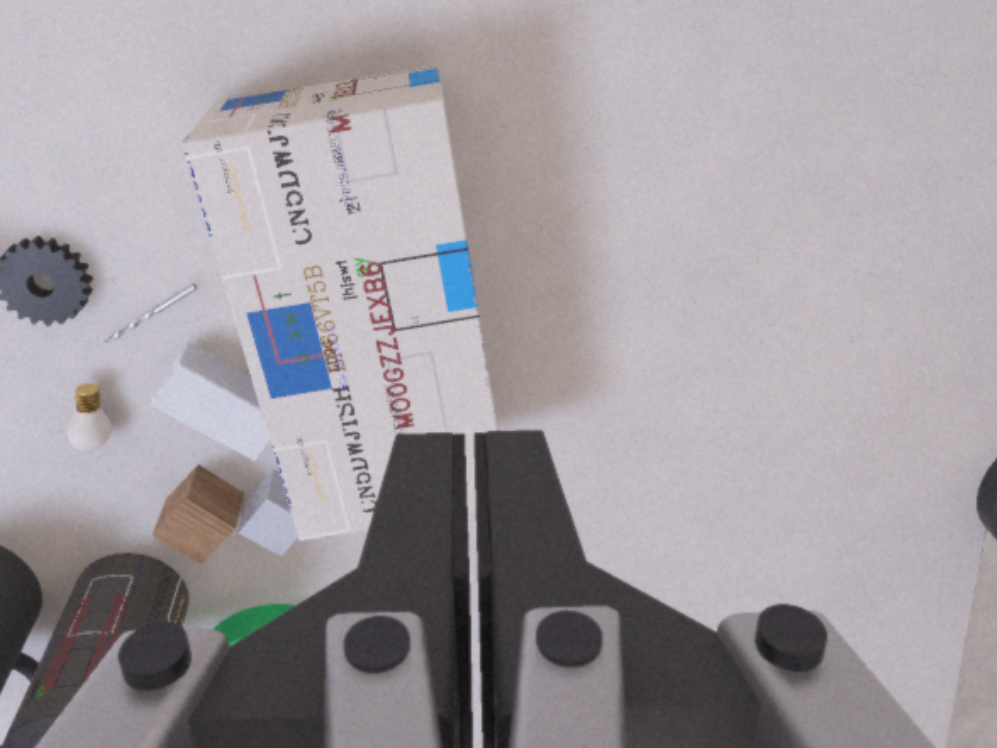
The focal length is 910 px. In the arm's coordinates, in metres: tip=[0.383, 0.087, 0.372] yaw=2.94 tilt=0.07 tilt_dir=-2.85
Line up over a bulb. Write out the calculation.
Bulb: pixel (89, 419)
Spot straight below the gripper: (415, 19)
Offset right in the image ~ -0.181 m
Offset up in the image ~ -0.191 m
Image right, in the arm's axes = (cos(yaw), sin(yaw)) = (cos(2.94), sin(2.94)) = (-0.980, 0.200)
Image up, in the arm's axes = (-sin(yaw), cos(yaw)) = (-0.200, -0.980)
Move = offset right * image right + offset up * image up = -0.181 * (-0.980, 0.200) + (-0.191) * (-0.200, -0.980) = (0.216, 0.151) m
New position = tip + move = (0.383, 0.087) + (0.216, 0.151) = (0.599, 0.238) m
Distance to move = sqrt(0.216**2 + 0.151**2) = 0.264 m
Lined up to begin with (within 0.02 m)? 0.264 >= 0.02, so no
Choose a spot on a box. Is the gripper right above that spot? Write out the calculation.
Box: pixel (346, 280)
Spot straight below the gripper: (415, 19)
Offset right in the image ~ -0.036 m
Offset up in the image ~ -0.096 m
Image right, in the arm's axes = (cos(yaw), sin(yaw)) = (cos(2.94), sin(2.94)) = (-0.980, 0.200)
Image up, in the arm's axes = (-sin(yaw), cos(yaw)) = (-0.200, -0.980)
Move = offset right * image right + offset up * image up = -0.036 * (-0.980, 0.200) + (-0.096) * (-0.200, -0.980) = (0.054, 0.087) m
New position = tip + move = (0.383, 0.087) + (0.054, 0.087) = (0.437, 0.174) m
Distance to move = sqrt(0.054**2 + 0.087**2) = 0.102 m
Lined up (within 0.02 m)? 0.102 >= 0.02, so no
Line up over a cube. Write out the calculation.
Cube: pixel (199, 514)
Spot straight below the gripper: (415, 19)
Offset right in the image ~ -0.130 m
Offset up in the image ~ -0.246 m
Image right, in the arm's axes = (cos(yaw), sin(yaw)) = (cos(2.94), sin(2.94)) = (-0.980, 0.200)
Image up, in the arm's axes = (-sin(yaw), cos(yaw)) = (-0.200, -0.980)
Move = offset right * image right + offset up * image up = -0.130 * (-0.980, 0.200) + (-0.246) * (-0.200, -0.980) = (0.177, 0.215) m
New position = tip + move = (0.383, 0.087) + (0.177, 0.215) = (0.560, 0.302) m
Distance to move = sqrt(0.177**2 + 0.215**2) = 0.278 m
Lined up to begin with (within 0.02 m)? 0.278 >= 0.02, so no
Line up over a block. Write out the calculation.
Block: pixel (268, 516)
Spot straight below the gripper: (415, 19)
Offset right in the image ~ -0.095 m
Offset up in the image ~ -0.253 m
Image right, in the arm's axes = (cos(yaw), sin(yaw)) = (cos(2.94), sin(2.94)) = (-0.980, 0.200)
Image up, in the arm's axes = (-sin(yaw), cos(yaw)) = (-0.200, -0.980)
Move = offset right * image right + offset up * image up = -0.095 * (-0.980, 0.200) + (-0.253) * (-0.200, -0.980) = (0.144, 0.229) m
New position = tip + move = (0.383, 0.087) + (0.144, 0.229) = (0.527, 0.316) m
Distance to move = sqrt(0.144**2 + 0.229**2) = 0.271 m
Lined up to begin with (within 0.02 m)? 0.271 >= 0.02, so no
